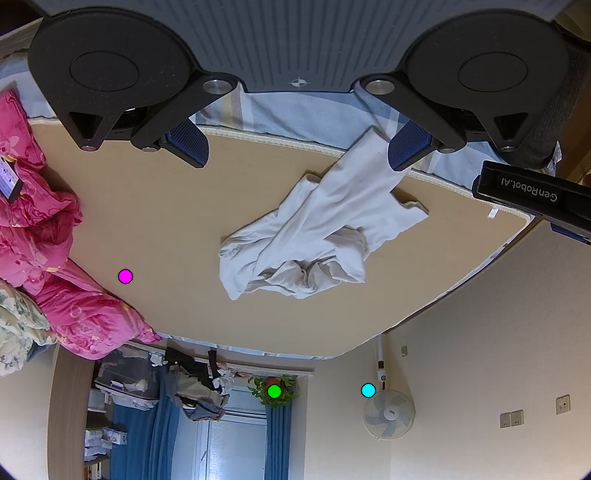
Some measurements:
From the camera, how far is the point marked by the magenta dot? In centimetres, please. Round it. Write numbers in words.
Eighty-three centimetres
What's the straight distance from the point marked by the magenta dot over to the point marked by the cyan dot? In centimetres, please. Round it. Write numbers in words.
Two hundred seven centimetres
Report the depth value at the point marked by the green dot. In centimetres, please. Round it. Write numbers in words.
Two hundred thirteen centimetres
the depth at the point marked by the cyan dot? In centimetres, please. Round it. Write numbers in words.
One hundred ninety-eight centimetres
